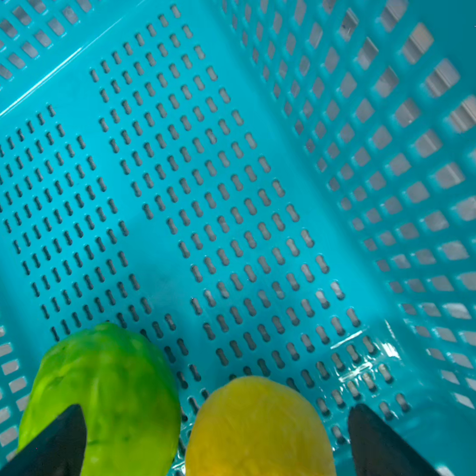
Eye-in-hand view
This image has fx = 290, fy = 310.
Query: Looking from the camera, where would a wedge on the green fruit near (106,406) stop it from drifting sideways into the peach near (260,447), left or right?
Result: right
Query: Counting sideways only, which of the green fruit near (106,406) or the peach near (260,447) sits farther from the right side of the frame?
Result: the green fruit
